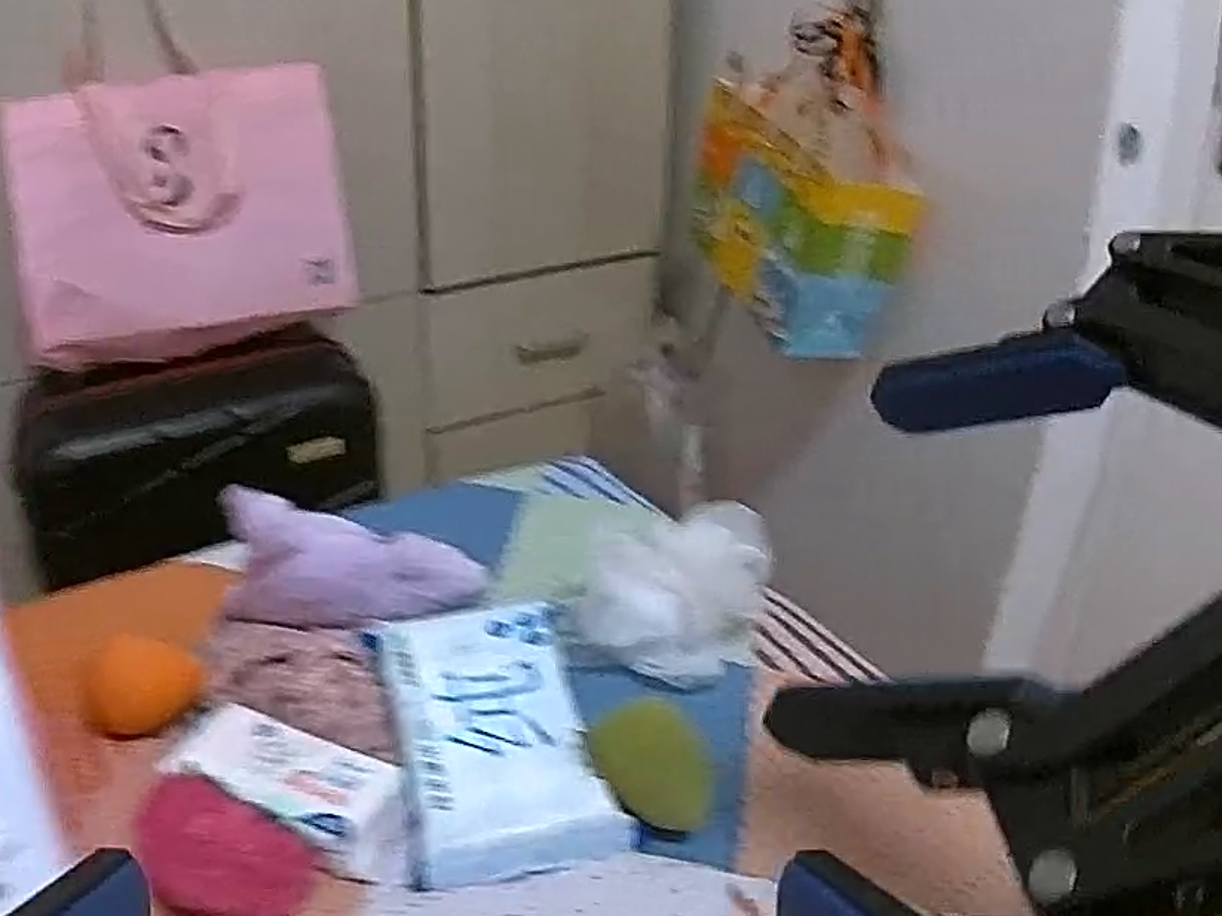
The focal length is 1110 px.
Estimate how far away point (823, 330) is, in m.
1.015
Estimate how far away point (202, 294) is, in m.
0.985
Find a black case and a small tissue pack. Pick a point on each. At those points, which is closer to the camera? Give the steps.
Black case: pixel (122, 456), depth ≈ 96.4 cm
Small tissue pack: pixel (501, 786), depth ≈ 38.6 cm
Comparison: 38.6 < 96.4
Answer: small tissue pack
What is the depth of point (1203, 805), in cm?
11.4
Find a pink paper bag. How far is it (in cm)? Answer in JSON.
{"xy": [180, 216], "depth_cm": 96.4}
